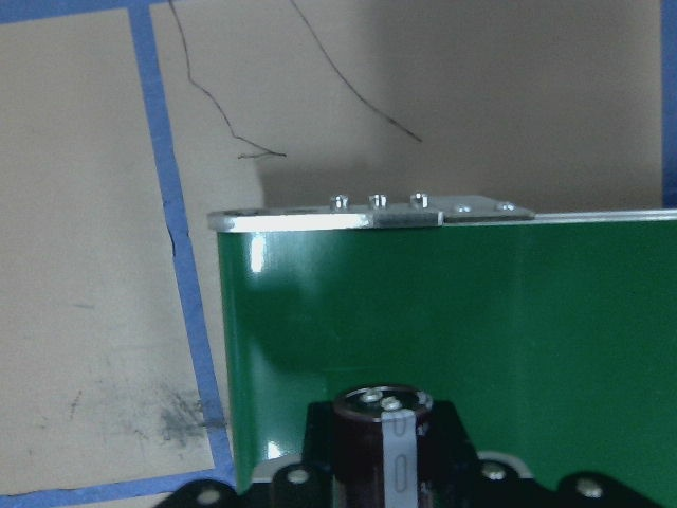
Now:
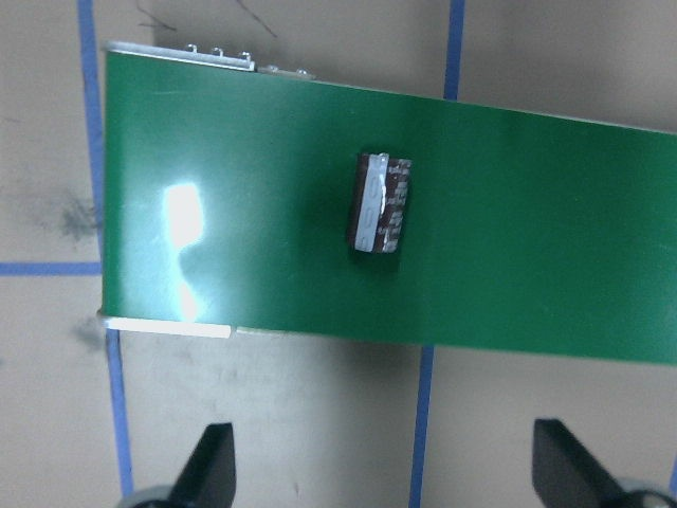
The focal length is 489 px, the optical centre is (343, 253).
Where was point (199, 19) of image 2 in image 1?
[313, 136]
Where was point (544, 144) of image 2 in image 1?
out of view
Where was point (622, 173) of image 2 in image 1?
out of view
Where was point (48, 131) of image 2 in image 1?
[131, 313]
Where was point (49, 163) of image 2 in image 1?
[137, 353]
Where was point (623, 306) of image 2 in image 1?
out of view
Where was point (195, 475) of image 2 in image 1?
on the gripper
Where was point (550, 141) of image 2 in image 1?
out of view
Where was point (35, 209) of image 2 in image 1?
[125, 413]
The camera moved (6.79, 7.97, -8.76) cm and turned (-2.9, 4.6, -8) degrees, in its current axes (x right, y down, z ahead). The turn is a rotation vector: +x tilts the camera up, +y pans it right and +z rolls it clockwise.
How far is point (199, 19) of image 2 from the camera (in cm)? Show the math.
Match in image 1: (313, 136)
Lens distortion: small
Without the rotation = (313, 136) rotated by (2.9, -4.6, 8) degrees = (291, 103)
Parallax in x = 291 - 199 = 92 px
Pixels from centre = 291 - 343 = -52 px
Depth = (focal length * move right - pixels from centre * move ahead) / parallax = (489 * 6.79 - (-52) * (-8.76)) / 92 = (3320.31 - 455.52) / 92 = 2864.79 / 92 = 31.1 cm
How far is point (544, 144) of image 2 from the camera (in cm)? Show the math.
Match in image 1: out of view, so can't triangulate
Depth ≈ 27.9 cm
